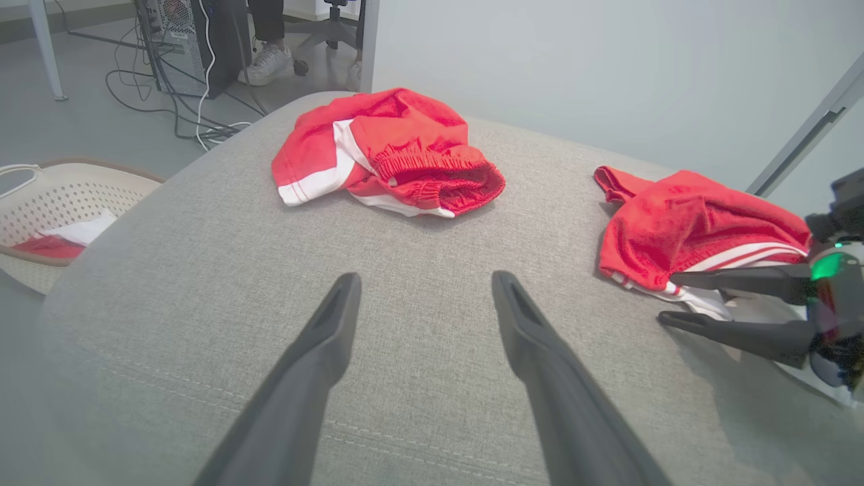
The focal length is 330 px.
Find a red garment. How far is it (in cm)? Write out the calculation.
Location: (379, 146)
Edge pixels: (285, 141), (484, 159)
Size in pixels = sqrt((484 - 285)^2 + (159 - 141)^2) = 200 px
Physical size ≈ 17.4 cm
Depth = focal length * physical size / size in pixels = 330 * 17.4 / 200 = 28.7 cm
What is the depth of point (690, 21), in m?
0.601
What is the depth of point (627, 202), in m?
0.292
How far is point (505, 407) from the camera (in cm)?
18.8
